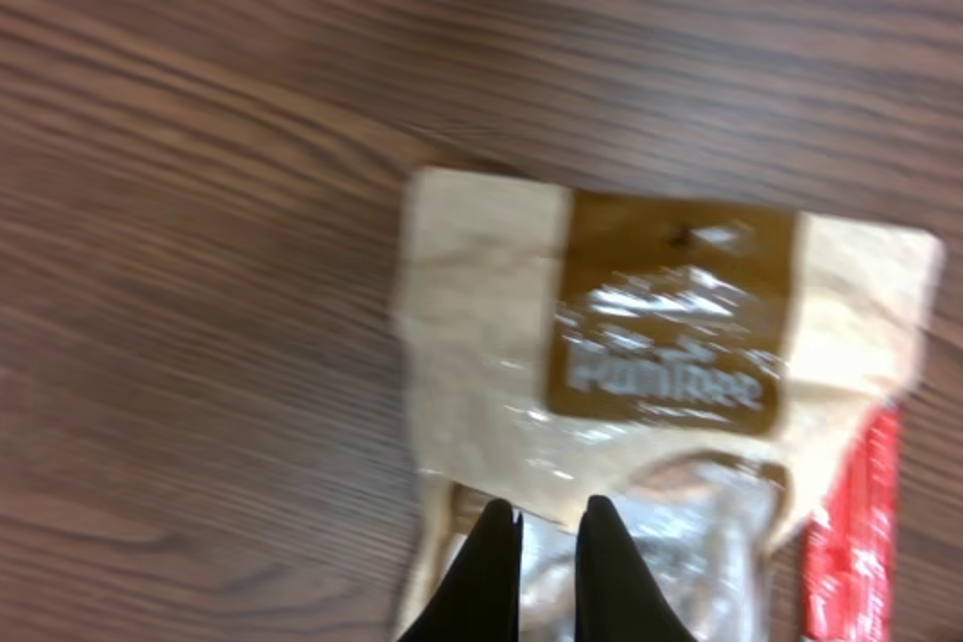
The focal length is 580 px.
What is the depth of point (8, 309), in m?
0.19
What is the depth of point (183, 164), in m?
0.17
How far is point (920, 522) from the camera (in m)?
0.21
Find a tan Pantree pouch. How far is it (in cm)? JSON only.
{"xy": [660, 343], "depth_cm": 16.3}
